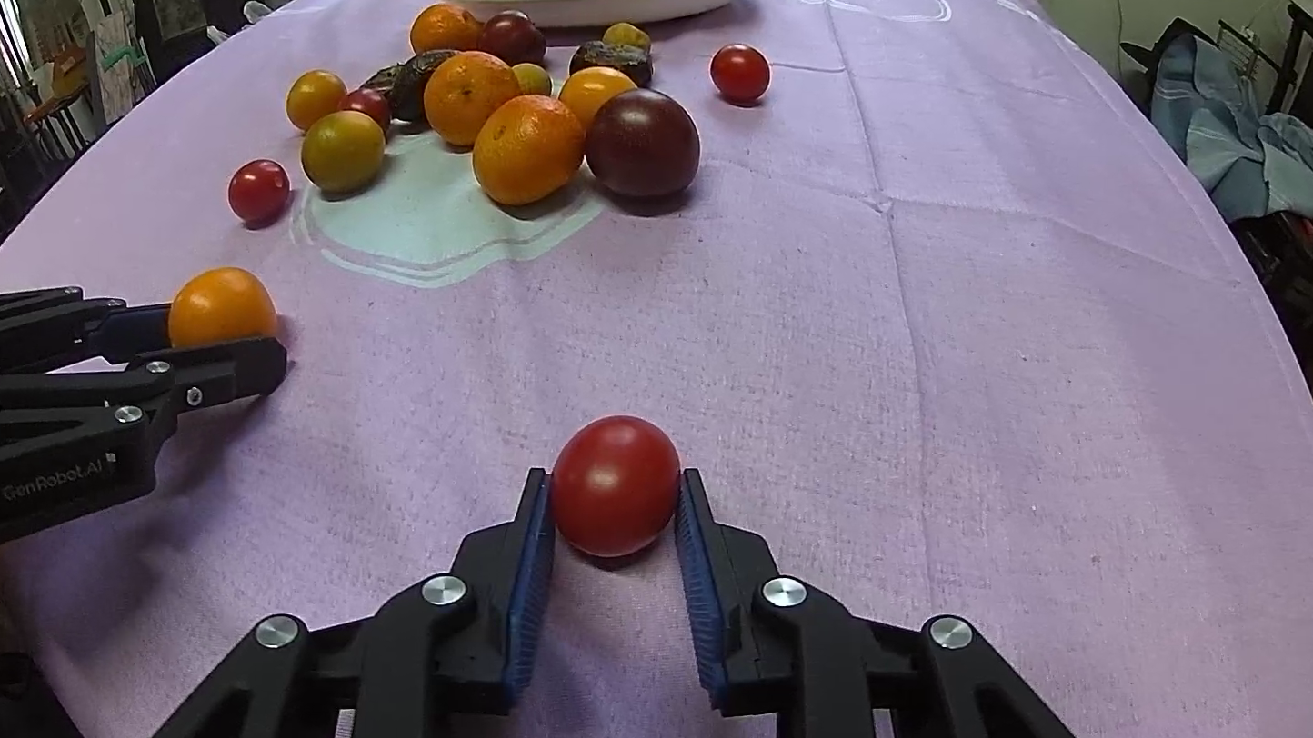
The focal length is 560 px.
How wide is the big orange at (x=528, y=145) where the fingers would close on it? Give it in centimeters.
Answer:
4 cm.
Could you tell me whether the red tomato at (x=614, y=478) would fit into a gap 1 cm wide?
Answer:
Nope.
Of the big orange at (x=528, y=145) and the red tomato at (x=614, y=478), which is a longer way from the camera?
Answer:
The big orange.
